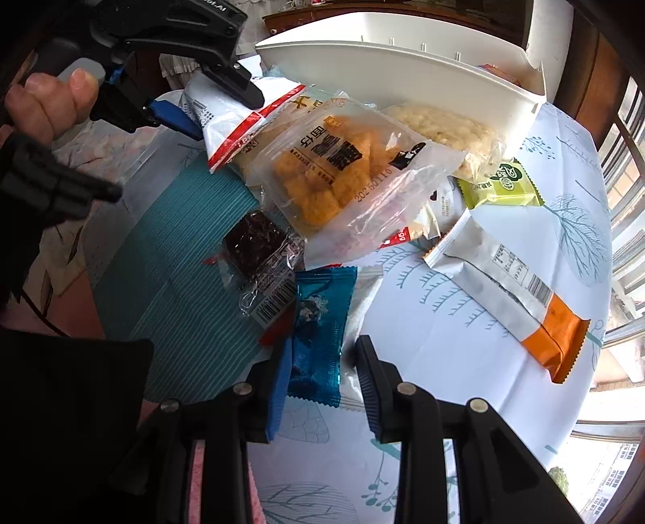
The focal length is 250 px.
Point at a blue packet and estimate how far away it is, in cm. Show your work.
Position in the image: (325, 290)
Endpoints: (293, 330), (343, 336)
Size in the image = √((343 - 293)² + (336 - 330)²) = 50 px
True size ≈ 2.5 cm
Depth = focal length × true size / size in the image = 250 × 2.5 / 50 = 12.5 cm
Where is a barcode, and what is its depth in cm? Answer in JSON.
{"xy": [283, 295], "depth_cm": 15.7}
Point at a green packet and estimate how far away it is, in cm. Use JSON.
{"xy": [509, 186], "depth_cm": 13.9}
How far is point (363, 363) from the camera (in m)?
0.098
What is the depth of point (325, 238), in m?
0.120
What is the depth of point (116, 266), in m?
0.213
